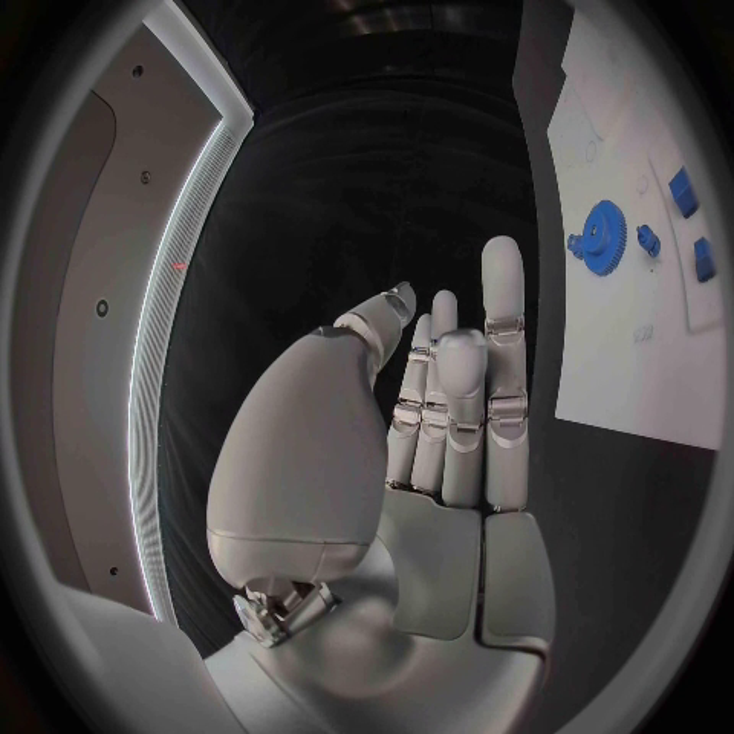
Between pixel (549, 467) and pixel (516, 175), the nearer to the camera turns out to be pixel (549, 467).
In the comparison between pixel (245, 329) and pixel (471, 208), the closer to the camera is pixel (471, 208).
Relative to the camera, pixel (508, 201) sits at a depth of 20 inches.
